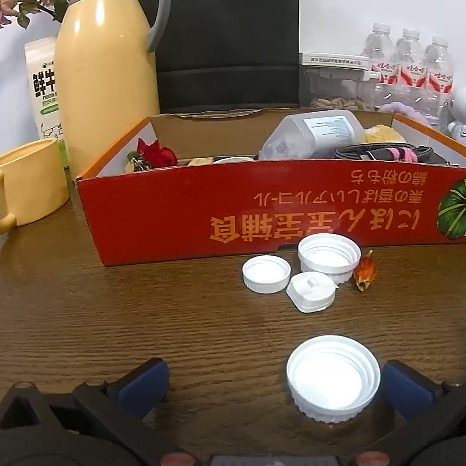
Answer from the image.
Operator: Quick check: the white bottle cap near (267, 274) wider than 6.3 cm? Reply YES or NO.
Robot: NO.
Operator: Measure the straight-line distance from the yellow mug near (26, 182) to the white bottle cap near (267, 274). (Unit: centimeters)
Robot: Around 28.6 cm.
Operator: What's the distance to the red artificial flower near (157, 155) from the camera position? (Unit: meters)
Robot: Around 0.267 m.
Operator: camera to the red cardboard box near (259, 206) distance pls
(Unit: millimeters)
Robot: Around 212 mm.
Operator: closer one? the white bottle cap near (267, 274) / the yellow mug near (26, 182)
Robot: The white bottle cap.
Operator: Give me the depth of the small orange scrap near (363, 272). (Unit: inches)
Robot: Around 8.1 in.
